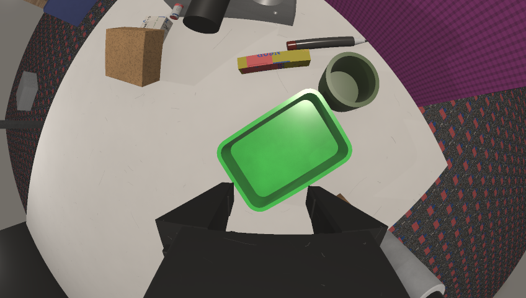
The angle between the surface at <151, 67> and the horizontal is 90 deg.
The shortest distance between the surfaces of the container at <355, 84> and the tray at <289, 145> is 0.7cm.
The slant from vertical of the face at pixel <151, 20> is 90 deg.
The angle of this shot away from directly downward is 7 deg.
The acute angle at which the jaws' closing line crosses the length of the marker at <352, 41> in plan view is 11 deg.
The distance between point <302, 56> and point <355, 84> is 8.2cm.
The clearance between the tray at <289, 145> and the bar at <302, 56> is 4.2cm.
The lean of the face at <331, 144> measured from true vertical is 90 deg.
